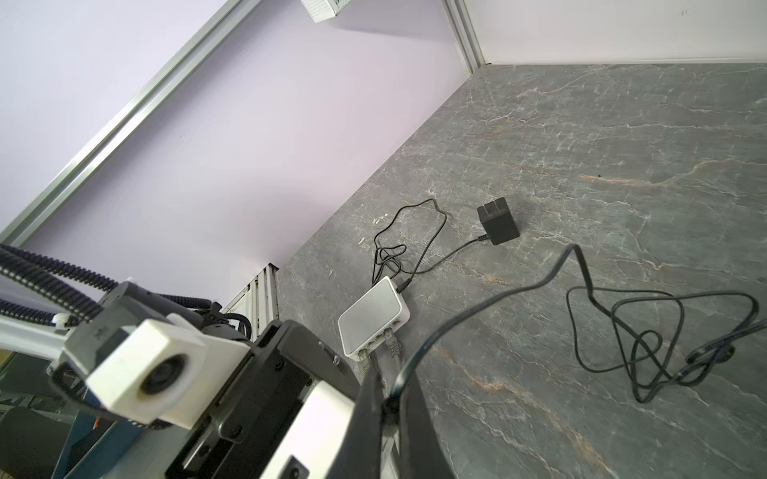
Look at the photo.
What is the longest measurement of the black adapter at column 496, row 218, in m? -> I make the black adapter at column 496, row 218 about 0.054 metres.
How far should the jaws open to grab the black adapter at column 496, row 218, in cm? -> Approximately 3.4 centimetres.
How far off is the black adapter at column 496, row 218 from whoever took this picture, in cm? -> It's about 32.2 centimetres away.
